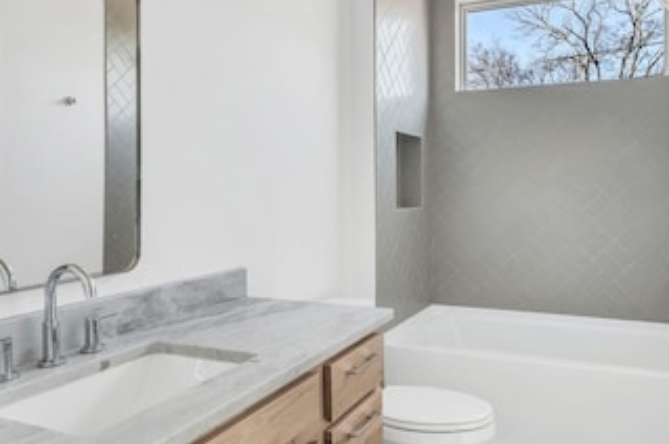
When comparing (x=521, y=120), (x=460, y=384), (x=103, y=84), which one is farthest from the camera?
(x=521, y=120)

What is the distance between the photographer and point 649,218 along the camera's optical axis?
9.94 ft

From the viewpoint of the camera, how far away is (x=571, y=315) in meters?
3.23

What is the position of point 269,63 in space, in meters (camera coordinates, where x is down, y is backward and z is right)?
(-0.62, -2.24, -0.24)

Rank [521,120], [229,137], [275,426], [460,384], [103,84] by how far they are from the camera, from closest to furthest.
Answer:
[275,426] < [103,84] < [229,137] < [460,384] < [521,120]

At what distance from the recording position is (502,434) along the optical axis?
2.62 metres

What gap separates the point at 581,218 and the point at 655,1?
51.2 inches

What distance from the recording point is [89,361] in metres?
1.35

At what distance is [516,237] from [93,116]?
2535 mm

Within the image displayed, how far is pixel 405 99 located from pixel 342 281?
1102mm

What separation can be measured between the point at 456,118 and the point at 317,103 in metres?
1.24

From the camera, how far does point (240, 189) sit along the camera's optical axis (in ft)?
6.82

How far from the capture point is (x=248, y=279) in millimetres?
2121

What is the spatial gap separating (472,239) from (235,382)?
2564 millimetres

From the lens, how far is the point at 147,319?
5.43ft

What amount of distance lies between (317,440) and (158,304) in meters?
0.61

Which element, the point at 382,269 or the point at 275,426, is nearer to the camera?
the point at 275,426

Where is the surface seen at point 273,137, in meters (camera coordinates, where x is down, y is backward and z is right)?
(-0.34, -2.28, -0.23)

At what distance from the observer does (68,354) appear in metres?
1.41

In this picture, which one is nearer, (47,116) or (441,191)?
(47,116)

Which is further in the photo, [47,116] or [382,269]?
[382,269]

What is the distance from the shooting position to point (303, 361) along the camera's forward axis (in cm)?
132

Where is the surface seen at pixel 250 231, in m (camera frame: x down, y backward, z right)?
(0.03, -2.14, -0.30)
